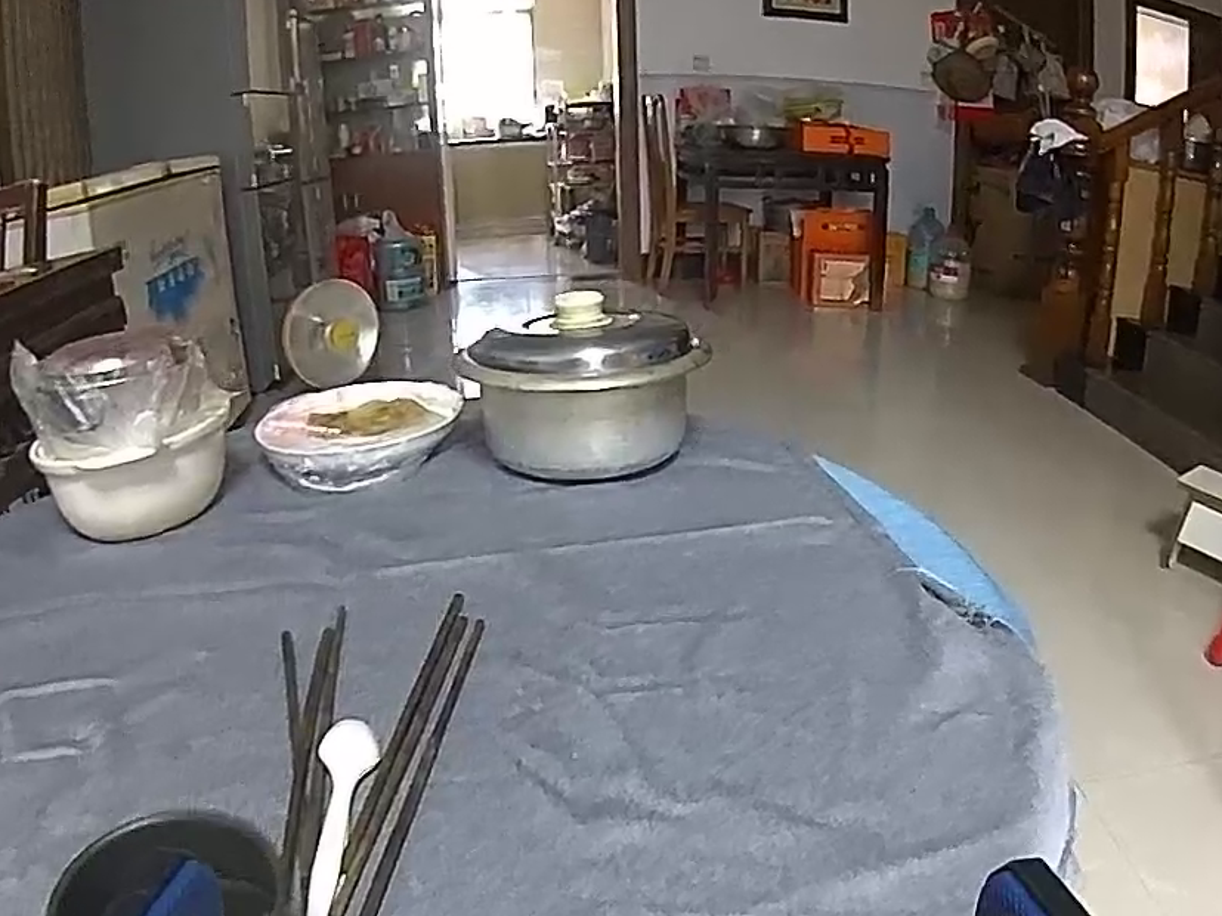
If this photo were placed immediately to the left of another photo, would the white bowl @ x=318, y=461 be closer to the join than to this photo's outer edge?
No
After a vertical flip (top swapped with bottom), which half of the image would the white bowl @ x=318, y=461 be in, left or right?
Left
